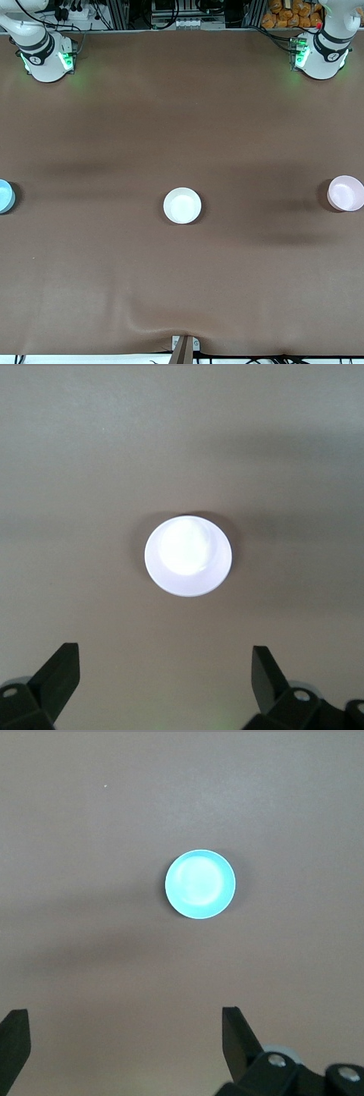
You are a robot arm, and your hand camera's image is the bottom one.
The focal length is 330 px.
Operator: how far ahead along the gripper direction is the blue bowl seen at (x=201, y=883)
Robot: 43.3 centimetres.
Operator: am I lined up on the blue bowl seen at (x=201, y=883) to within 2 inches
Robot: No.
